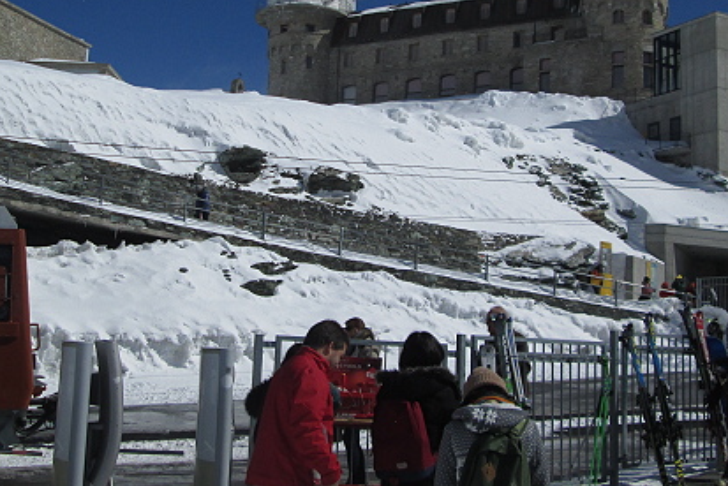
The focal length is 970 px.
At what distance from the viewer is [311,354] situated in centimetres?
498

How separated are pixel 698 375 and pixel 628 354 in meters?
0.71

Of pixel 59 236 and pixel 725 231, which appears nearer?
pixel 59 236

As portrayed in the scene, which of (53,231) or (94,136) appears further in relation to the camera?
(94,136)

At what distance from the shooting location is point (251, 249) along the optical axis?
23.2 metres

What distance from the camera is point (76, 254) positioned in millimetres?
20353

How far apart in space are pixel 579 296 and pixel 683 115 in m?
27.2

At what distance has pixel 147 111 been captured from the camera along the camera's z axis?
35987mm

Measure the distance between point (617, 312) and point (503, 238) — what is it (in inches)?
319

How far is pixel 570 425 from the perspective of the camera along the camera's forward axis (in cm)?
905

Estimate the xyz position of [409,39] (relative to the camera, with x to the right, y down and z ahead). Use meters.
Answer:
(3.57, -15.90, 75.12)

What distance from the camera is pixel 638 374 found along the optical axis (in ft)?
27.9

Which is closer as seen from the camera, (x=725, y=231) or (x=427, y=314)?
(x=427, y=314)

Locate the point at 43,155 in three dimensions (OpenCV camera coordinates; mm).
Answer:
(-8728, -2374, 25983)

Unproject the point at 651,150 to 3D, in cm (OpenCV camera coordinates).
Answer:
(1557, -503, 5268)

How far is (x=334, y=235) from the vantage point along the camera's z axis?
27834 mm

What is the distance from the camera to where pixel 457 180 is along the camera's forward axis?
127 feet

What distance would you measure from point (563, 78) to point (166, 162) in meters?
42.0

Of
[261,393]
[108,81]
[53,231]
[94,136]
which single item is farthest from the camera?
[108,81]

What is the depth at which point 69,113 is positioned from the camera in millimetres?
33436

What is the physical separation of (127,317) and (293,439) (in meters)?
13.0

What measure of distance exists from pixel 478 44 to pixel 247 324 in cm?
5765

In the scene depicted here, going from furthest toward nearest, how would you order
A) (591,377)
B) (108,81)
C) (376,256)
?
(108,81)
(376,256)
(591,377)
